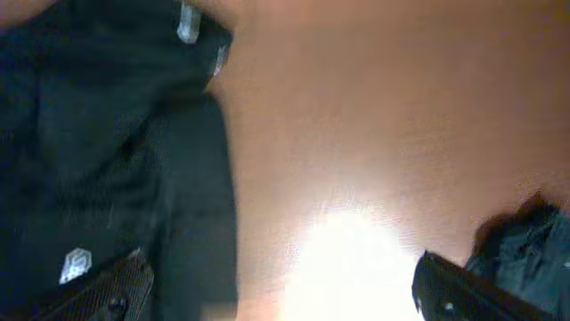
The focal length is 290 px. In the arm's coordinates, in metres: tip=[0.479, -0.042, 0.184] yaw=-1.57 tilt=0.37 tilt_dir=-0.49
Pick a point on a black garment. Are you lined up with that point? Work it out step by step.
Black garment: pixel (116, 178)
Spot straight below the gripper: (247, 174)
Gap right in the image: about -0.119 m
Gap up in the image: about -0.002 m
Image right, in the arm's axes = (cos(yaw), sin(yaw)) = (cos(-1.57), sin(-1.57)) = (0.001, -1.000)
Image up, in the arm's axes = (-sin(yaw), cos(yaw)) = (1.000, 0.001)
Move = gap right * image right + gap up * image up = -0.119 * (0.001, -1.000) + (-0.002) * (1.000, 0.001) = (-0.002, 0.119) m
Target = tip + move = (0.479, -0.042) + (-0.002, 0.119) = (0.477, 0.077) m
Distance to move = sqrt((-0.002)^2 + 0.119^2) = 0.119 m
Lined up (within 0.02 m)? 0.119 >= 0.02, so no
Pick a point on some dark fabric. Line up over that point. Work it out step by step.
Dark fabric: pixel (521, 259)
Spot straight below the gripper: (247, 174)
Gap right in the image: about 0.307 m
Gap up in the image: about -0.100 m
Image right, in the arm's axes = (cos(yaw), sin(yaw)) = (cos(-1.57), sin(-1.57)) = (0.001, -1.000)
Image up, in the arm's axes = (-sin(yaw), cos(yaw)) = (1.000, 0.001)
Move = gap right * image right + gap up * image up = 0.307 * (0.001, -1.000) + (-0.100) * (1.000, 0.001) = (-0.100, -0.307) m
Target = tip + move = (0.479, -0.042) + (-0.100, -0.307) = (0.379, -0.349) m
Distance to move = sqrt((-0.100)^2 + (-0.307)^2) = 0.323 m
Already lined up (within 0.02 m)? 0.323 >= 0.02, so no
